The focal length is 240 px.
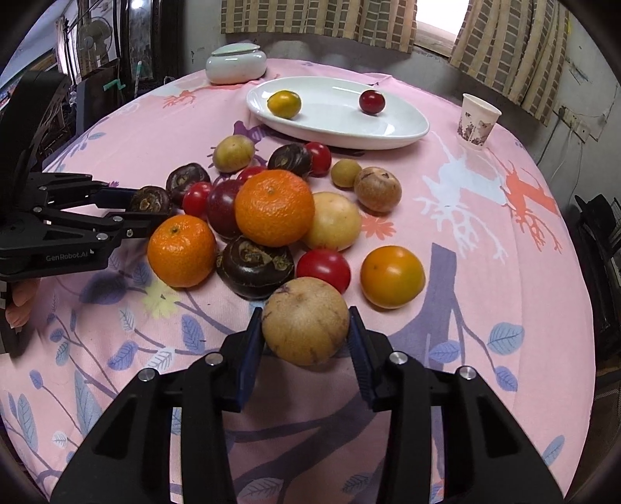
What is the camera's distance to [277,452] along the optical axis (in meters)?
0.090

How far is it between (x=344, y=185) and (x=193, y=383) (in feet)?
0.614

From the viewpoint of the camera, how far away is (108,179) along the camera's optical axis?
0.671ft

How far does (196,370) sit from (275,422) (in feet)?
0.207

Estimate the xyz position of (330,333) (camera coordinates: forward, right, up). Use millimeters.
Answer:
(97, 10, -34)

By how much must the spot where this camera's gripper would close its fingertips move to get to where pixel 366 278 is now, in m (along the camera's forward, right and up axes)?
(0.005, 0.033, 0.022)

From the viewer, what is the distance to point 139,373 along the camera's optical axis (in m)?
0.060

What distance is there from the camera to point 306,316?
0.317 ft

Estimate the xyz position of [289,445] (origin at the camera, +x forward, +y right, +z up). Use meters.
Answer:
(0.093, -0.009, -0.099)

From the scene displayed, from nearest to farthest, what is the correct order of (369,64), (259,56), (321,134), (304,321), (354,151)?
(304,321)
(321,134)
(354,151)
(259,56)
(369,64)

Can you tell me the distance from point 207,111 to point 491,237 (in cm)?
41.0

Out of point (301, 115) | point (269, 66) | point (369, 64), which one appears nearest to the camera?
point (301, 115)

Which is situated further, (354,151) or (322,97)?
(322,97)

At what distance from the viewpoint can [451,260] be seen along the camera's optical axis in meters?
0.167

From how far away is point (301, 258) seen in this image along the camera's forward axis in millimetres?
141

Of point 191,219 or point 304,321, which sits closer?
point 304,321

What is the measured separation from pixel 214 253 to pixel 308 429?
0.375 ft

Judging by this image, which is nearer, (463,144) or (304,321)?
(304,321)

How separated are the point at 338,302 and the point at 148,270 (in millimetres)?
137

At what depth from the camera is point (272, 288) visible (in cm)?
13.2

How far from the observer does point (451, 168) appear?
0.819 ft

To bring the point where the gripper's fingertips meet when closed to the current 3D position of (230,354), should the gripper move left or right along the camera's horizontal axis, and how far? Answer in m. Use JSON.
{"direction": "left", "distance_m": 0.030}

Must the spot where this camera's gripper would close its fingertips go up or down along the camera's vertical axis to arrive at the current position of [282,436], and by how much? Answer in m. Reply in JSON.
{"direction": "down", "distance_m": 0.058}

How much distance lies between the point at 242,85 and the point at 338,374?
1.583ft

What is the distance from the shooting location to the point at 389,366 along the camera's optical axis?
2.85 inches

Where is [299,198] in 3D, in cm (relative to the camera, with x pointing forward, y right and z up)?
(12.2, -0.4, 2.9)

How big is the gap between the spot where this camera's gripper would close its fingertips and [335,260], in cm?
3.6
